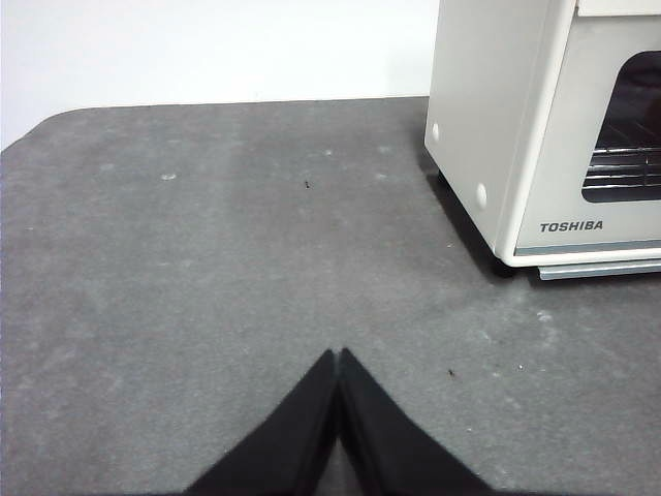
The spot at (x=455, y=412): more than 50 centimetres from the lens or not?
No.
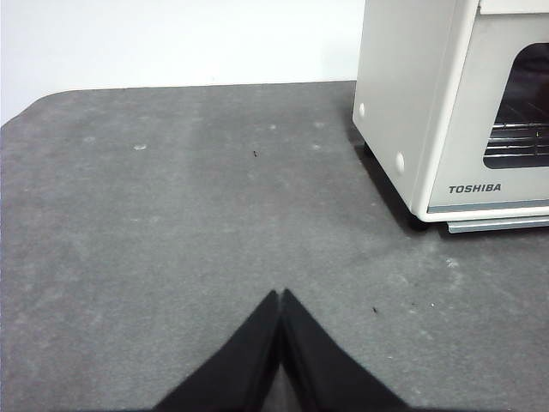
The spot at (x=112, y=372): more than 10 centimetres from the lens or not?
Yes.
